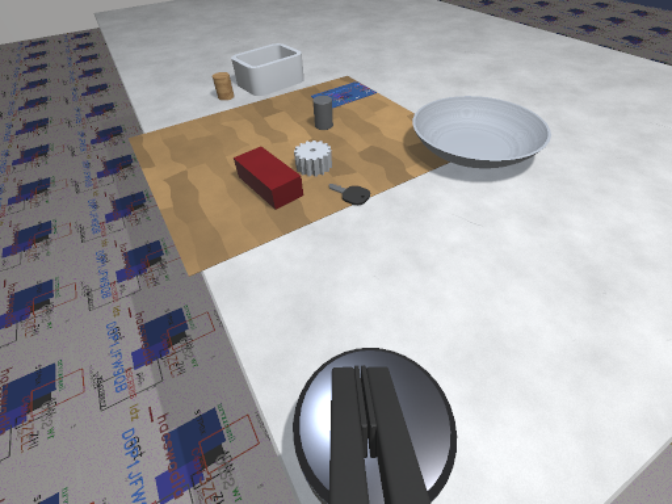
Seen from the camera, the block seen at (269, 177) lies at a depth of 349 mm.
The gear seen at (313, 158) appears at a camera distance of 378 mm.
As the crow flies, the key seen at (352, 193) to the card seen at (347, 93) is 246 mm.
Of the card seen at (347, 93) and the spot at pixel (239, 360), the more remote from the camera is the card seen at (347, 93).
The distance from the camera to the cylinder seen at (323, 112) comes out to 442 mm.
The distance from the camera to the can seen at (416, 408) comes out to 185 mm.
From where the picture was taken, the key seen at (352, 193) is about 362 mm away.
